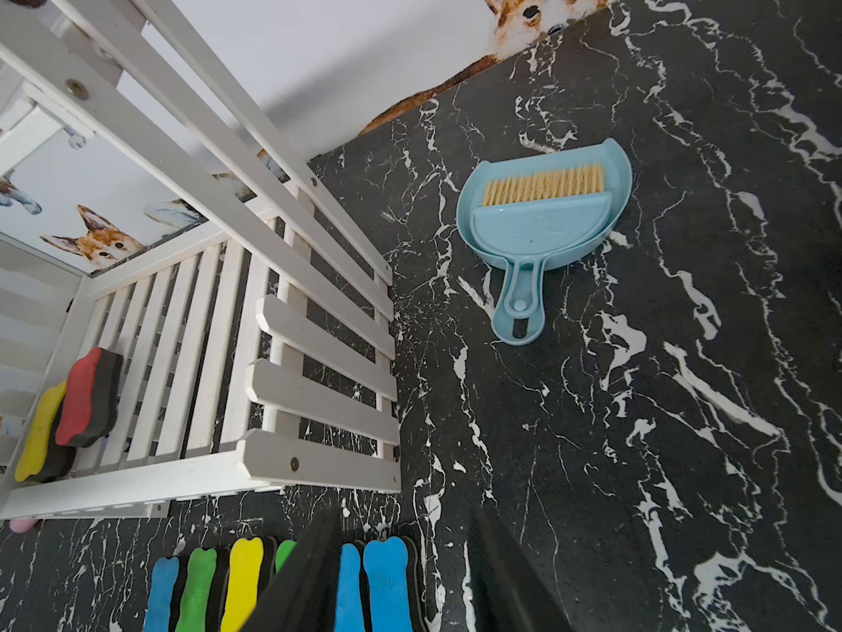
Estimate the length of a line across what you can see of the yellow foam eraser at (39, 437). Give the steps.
Real size ≈ 7.2 cm
Edges: (32, 476), (48, 390)
Apparent size = sqrt((48 - 32)^2 + (476 - 390)^2) = 87 px
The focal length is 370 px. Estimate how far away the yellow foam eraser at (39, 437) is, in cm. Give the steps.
Distance = focal length * real size / apparent size = 370 * 7.2 / 87 = 30.6 cm
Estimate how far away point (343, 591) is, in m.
0.277
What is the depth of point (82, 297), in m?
0.383
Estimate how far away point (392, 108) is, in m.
0.528
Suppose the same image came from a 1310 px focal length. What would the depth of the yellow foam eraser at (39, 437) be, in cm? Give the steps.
Distance = focal length * real size / apparent size = 1310 * 7.2 / 87 = 108.4 cm
